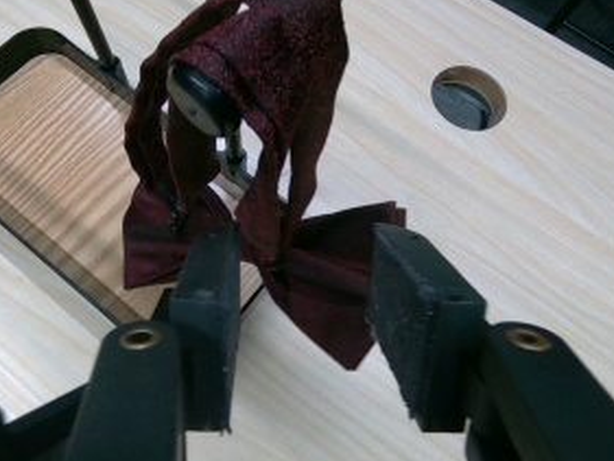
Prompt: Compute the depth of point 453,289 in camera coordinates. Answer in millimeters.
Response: 79

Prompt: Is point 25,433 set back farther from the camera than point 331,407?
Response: No.

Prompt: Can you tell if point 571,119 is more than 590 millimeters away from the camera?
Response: No.

